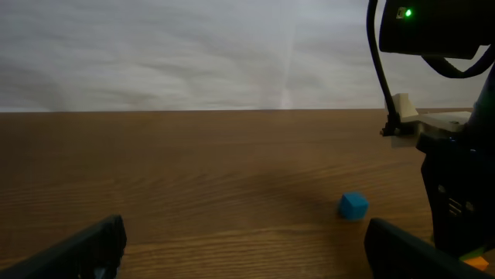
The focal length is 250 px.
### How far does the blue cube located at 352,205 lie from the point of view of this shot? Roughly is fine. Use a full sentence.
The distance from the camera to the blue cube located at 352,205 comes out to 34 cm.

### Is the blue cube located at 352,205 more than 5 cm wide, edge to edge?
Nope

